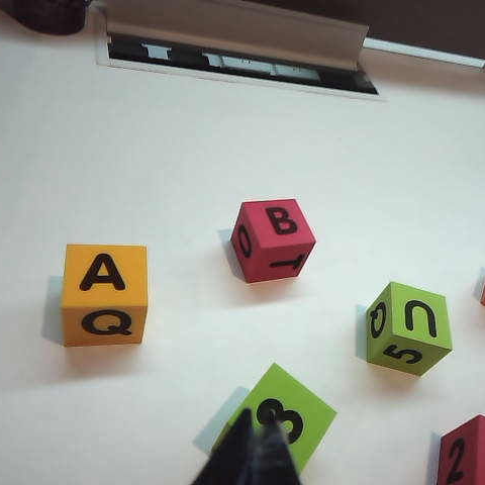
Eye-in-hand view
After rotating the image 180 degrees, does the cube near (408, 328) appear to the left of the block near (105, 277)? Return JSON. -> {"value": "yes"}
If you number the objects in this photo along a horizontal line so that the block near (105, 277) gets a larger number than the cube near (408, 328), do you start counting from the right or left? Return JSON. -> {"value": "right"}
